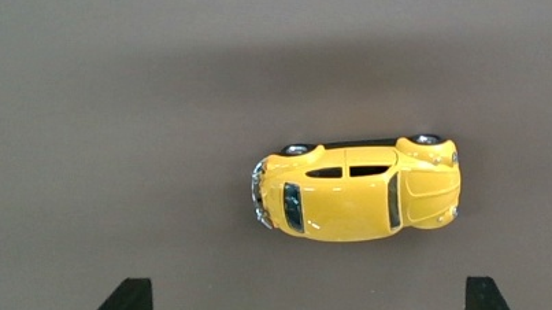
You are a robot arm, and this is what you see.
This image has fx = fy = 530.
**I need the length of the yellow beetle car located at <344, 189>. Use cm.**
About 10.9 cm.

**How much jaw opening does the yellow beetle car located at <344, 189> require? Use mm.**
About 51 mm.

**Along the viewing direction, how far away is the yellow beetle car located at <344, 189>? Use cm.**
About 25.6 cm.

